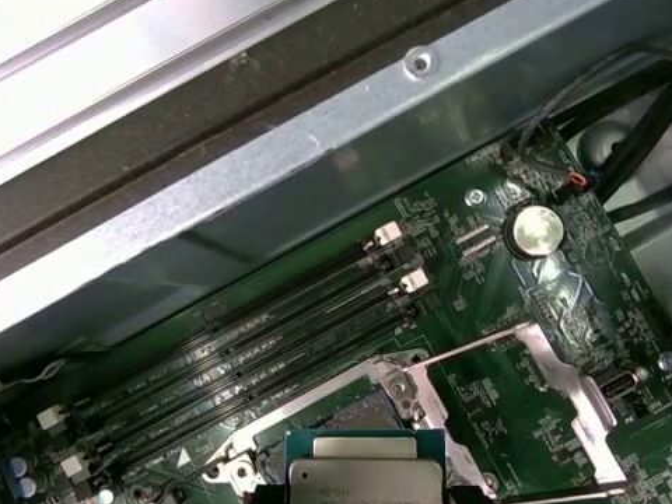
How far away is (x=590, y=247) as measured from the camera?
0.225 m

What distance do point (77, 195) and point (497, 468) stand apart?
19.7 centimetres

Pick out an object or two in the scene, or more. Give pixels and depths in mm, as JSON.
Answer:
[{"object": "cpu cover", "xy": [588, 416], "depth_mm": 172}]

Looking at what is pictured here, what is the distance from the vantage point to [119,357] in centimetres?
22.4

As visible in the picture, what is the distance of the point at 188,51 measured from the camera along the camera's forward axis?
10.01 inches

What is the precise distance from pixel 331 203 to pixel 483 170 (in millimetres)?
77

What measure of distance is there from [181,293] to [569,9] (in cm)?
16.5

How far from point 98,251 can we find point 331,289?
0.149 m

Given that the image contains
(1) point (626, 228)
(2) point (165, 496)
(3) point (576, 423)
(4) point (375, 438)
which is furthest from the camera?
(1) point (626, 228)

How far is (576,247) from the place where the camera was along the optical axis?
22.5 centimetres

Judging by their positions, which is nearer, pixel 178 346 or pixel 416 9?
pixel 416 9

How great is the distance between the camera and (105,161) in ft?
0.253

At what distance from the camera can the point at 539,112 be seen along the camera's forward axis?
7.71 inches

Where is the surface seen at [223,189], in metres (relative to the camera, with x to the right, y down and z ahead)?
(-0.016, -0.009, 0.079)

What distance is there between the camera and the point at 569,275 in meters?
0.224

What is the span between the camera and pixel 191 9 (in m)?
0.255

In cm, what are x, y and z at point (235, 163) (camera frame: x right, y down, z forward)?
(-1.4, -1.3, 7.9)

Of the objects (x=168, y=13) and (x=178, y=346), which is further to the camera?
(x=168, y=13)
